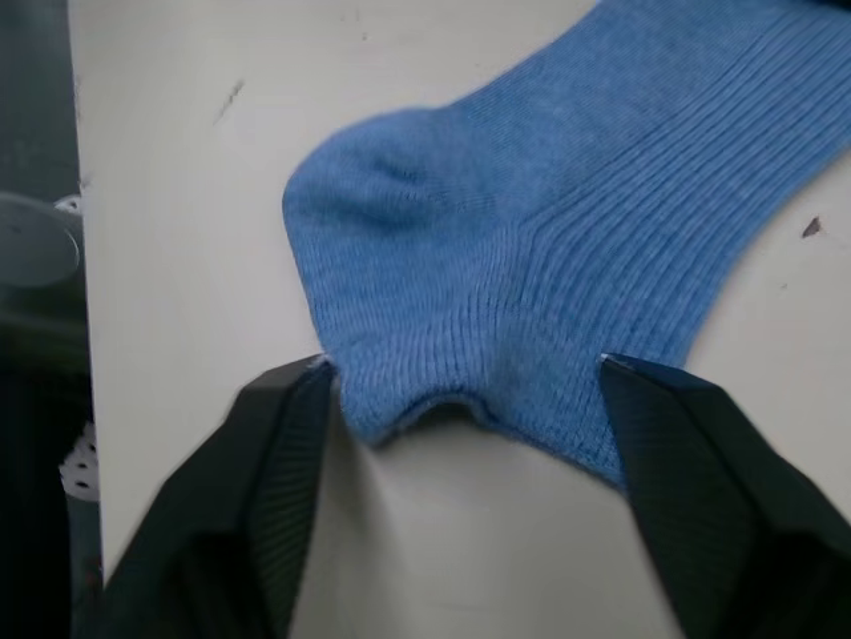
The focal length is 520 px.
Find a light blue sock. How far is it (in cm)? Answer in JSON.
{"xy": [556, 218], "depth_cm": 11.3}
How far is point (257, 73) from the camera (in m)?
0.152
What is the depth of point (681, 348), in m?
0.104
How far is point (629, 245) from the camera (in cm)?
11.0
